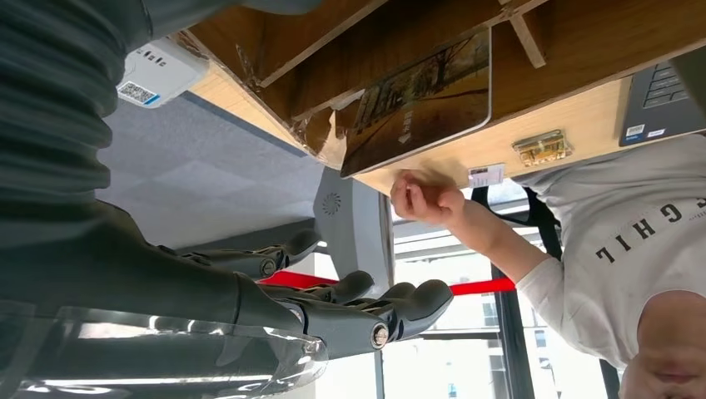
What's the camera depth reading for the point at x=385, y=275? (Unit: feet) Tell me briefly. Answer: I'd say 5 feet.
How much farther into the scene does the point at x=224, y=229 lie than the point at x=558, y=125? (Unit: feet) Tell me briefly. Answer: Estimated 10 feet.
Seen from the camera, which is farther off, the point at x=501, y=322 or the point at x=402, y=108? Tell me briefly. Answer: The point at x=501, y=322 is more distant.
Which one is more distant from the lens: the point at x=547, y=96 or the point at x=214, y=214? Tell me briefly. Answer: It would be the point at x=214, y=214.
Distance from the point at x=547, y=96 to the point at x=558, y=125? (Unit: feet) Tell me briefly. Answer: About 1 foot apart.
